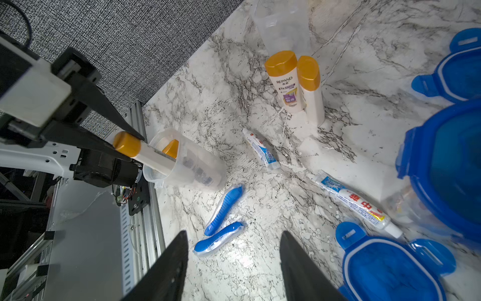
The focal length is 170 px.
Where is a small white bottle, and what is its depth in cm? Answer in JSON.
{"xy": [156, 159], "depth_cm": 22.8}
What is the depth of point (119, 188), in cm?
51.7
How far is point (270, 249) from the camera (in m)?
0.26
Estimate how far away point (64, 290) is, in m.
0.48
